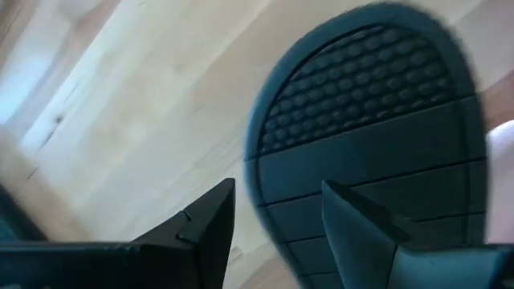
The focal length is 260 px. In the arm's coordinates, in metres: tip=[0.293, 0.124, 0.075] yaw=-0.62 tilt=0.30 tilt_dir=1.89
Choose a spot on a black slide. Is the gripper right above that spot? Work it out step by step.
Black slide: pixel (366, 120)
Going straight down, the gripper lands at: (293, 170)
Offset right in the picture ≈ 0.036 m
Offset up in the picture ≈ 0.028 m
Picture right, in the arm's axes = (cos(yaw), sin(yaw)) = (cos(-0.62), sin(-0.62)) = (0.814, -0.581)
Picture up, in the arm's axes = (-sin(yaw), cos(yaw)) = (0.581, 0.814)
Move = offset right · picture right + offset up · picture up = 0.036 · (0.814, -0.581) + 0.028 · (0.581, 0.814) = (0.046, 0.002) m
Goal = tip + move = (0.293, 0.124) + (0.046, 0.002) = (0.339, 0.126) m
Distance to move = √(0.046² + 0.002²) = 0.046 m
Lined up (within 0.02 m)? 0.046 ≥ 0.02, so no
